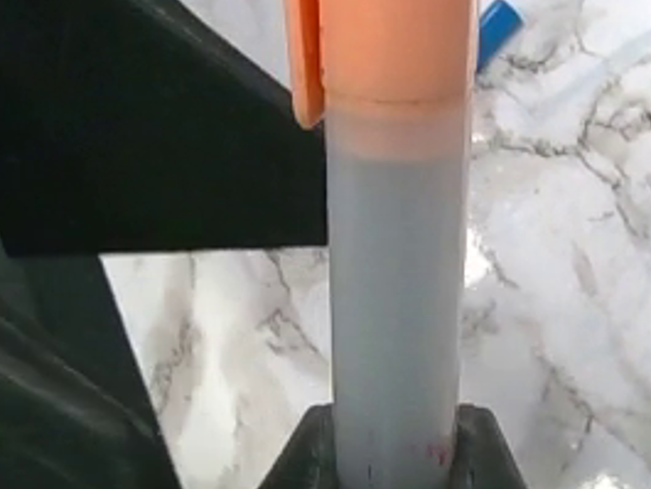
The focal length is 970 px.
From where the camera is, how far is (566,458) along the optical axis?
0.979ft

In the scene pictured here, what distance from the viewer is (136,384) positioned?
0.414 meters

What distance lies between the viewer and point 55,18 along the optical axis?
0.163 metres

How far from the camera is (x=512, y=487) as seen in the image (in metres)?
0.104

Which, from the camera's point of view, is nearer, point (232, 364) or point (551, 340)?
point (551, 340)

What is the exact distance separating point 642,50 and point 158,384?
23.2cm

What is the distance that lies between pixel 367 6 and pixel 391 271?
0.026 metres

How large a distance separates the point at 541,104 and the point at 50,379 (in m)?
0.272

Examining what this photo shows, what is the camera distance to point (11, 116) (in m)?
0.175

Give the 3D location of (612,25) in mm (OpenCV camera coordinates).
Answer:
(99, -75, 326)

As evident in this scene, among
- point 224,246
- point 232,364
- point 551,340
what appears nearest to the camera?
point 224,246

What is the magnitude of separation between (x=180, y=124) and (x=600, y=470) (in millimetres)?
191

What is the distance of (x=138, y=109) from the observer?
164 millimetres

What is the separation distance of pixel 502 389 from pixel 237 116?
0.188 metres

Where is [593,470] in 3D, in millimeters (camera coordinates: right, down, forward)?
(84, 71, 292)

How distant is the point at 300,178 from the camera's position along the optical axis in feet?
0.516

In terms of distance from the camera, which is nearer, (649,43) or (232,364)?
(649,43)

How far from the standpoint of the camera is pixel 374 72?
0.288ft

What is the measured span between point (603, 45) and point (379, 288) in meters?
0.257

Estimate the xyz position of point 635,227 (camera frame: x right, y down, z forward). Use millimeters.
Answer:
(100, -6, 304)

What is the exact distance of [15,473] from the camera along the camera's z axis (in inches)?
3.58

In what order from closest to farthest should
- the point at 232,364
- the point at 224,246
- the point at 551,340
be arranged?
the point at 224,246
the point at 551,340
the point at 232,364

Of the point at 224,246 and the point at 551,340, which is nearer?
the point at 224,246
